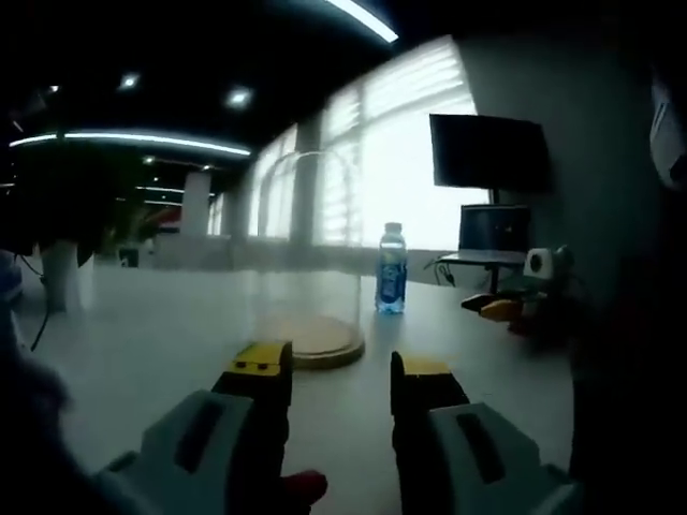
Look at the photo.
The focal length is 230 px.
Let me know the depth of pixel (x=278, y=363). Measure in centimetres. I'd estimate 8.5cm.
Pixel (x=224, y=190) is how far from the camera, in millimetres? Close to 4492mm.
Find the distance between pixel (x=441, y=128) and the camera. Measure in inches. I'd estimate 35.0in.
